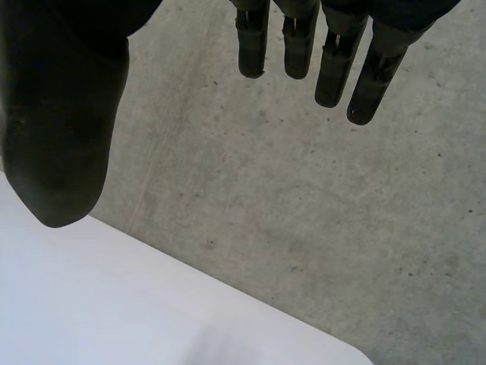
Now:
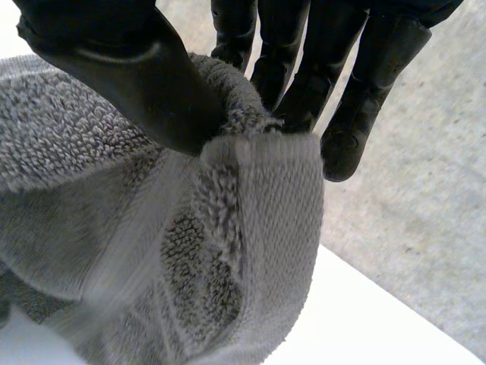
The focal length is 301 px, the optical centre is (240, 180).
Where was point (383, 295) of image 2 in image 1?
[278, 316]
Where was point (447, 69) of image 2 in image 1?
[299, 107]
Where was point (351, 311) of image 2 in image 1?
[250, 345]
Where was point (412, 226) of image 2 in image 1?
[293, 246]
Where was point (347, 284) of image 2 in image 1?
[245, 316]
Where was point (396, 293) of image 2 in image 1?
[289, 310]
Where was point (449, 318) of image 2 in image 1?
[334, 322]
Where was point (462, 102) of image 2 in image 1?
[315, 135]
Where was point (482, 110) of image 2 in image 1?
[330, 141]
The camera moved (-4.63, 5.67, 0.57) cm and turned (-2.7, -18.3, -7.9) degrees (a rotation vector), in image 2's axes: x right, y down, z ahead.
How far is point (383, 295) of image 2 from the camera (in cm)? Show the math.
In image 1: (278, 316)
Lens distortion: small
With the camera's turn undone = (278, 316) rotated by (2.7, 18.3, 7.9) degrees = (361, 321)
Disparity in y = 321 - 295 = 26 px
Pixels from centre = 321 - 180 = 141 px
Depth = (focal length * move down - pixels from centre * move ahead) / disparity = (301 * 5.67 - 141 * 0.57) / 26 = (1706.67 - 80.37) / 26 = 1626.3 / 26 = 62.5 cm
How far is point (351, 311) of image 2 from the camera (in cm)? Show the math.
In image 1: (250, 345)
Lens distortion: small
With the camera's turn undone = (250, 345) rotated by (2.7, 18.3, 7.9) degrees = (326, 341)
Disparity in y = 341 - 311 = 30 px
Pixels from centre = 341 - 180 = 161 px
Depth = (focal length * move down - pixels from centre * move ahead) / disparity = (301 * 5.67 - 161 * 0.57) / 30 = (1706.67 - 91.77) / 30 = 1614.9 / 30 = 53.8 cm
